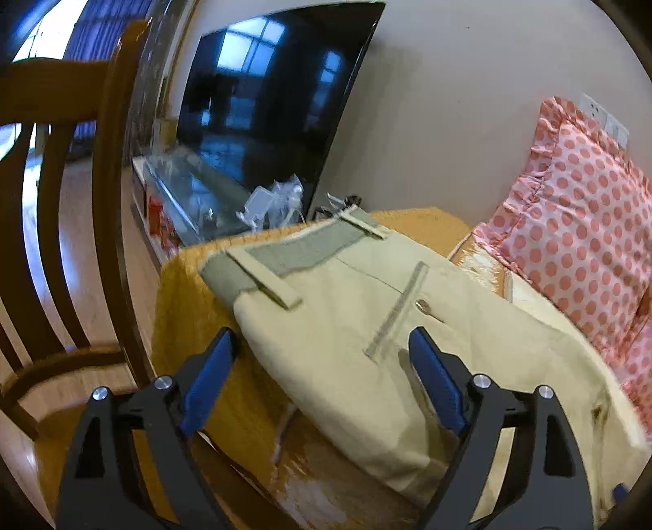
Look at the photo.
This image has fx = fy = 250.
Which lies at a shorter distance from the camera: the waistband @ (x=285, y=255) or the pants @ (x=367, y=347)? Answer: the pants
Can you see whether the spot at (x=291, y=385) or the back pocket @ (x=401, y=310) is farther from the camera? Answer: the back pocket @ (x=401, y=310)
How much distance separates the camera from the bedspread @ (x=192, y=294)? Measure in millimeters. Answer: 143 mm
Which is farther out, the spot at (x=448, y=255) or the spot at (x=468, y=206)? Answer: the spot at (x=468, y=206)
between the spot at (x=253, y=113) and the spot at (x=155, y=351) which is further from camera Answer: the spot at (x=253, y=113)
